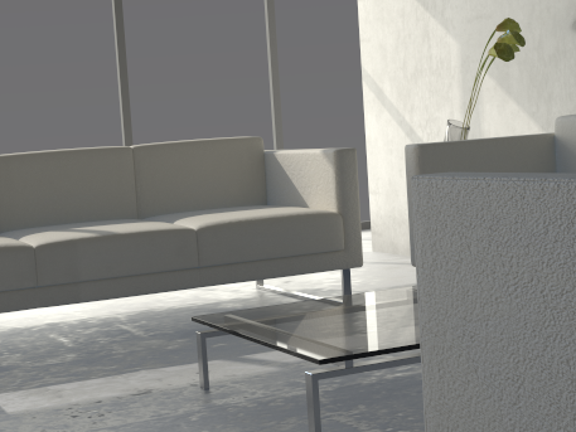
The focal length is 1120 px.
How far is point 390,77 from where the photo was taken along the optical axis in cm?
561

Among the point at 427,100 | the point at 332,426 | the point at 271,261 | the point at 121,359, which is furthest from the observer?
the point at 427,100

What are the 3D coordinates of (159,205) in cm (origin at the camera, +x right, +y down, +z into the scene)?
(-51, -4, 439)

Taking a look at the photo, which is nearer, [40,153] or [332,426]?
[332,426]

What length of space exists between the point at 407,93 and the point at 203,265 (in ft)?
6.60

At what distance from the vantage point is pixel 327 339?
259 cm

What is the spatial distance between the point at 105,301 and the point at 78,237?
42.8 inches

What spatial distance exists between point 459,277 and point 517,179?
211 millimetres

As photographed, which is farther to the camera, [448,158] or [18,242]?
[448,158]

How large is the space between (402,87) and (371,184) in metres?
0.60

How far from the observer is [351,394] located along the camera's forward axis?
2841mm

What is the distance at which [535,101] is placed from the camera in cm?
465

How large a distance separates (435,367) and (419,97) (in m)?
3.70

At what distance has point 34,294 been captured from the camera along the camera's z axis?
3586 mm

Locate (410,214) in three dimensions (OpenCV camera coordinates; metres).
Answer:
(0.43, 0.00, 4.03)

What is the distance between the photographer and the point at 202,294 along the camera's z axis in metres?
4.74

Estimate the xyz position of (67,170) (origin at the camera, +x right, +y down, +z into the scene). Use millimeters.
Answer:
(-840, -173, 4211)

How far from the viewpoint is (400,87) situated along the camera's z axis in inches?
218

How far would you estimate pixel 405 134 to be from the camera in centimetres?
554

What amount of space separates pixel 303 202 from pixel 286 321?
1506 mm

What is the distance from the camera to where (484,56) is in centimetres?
492

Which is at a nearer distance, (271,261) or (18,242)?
(18,242)

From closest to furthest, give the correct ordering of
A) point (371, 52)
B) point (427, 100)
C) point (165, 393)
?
point (165, 393) < point (427, 100) < point (371, 52)
